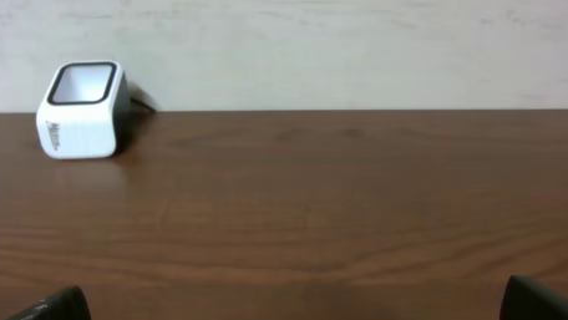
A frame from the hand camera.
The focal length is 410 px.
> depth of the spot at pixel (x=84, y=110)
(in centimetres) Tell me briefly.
Approximately 46.5 centimeters.
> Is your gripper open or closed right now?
My gripper is open, with its two dark fingertips far apart.
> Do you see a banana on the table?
No, there is no banana on the table.
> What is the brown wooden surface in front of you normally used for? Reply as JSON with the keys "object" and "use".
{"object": "wooden tabletop", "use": "holding and supporting things placed on it"}
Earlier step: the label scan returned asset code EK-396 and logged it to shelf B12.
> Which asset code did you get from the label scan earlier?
EK-396
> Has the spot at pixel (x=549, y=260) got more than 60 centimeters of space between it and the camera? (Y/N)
N
